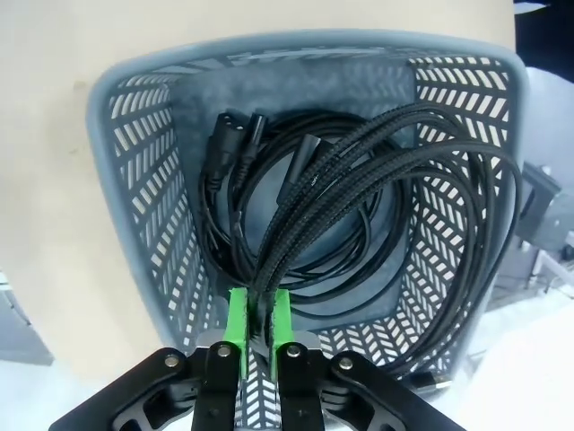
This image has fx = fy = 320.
Determine whether the surface at (145, 153) is located at a distance greater than 40 cm from the camera.
(A) No (B) Yes
(A)

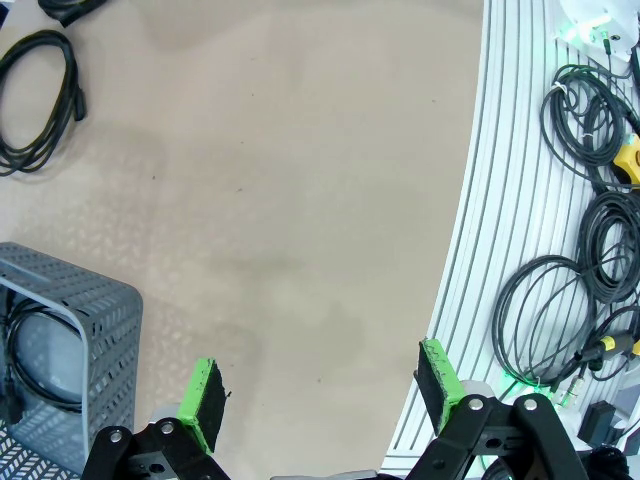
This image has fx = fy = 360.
Determine whether the surface at (364, 249) is located at a distance greater than 80 cm from the camera.
(A) No (B) Yes
(A)

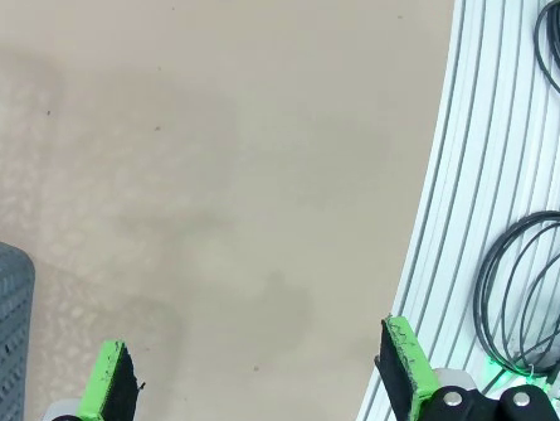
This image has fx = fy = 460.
Determine whether the surface at (319, 305) is located at a distance greater than 20 cm from the camera.
(A) Yes (B) No
(A)

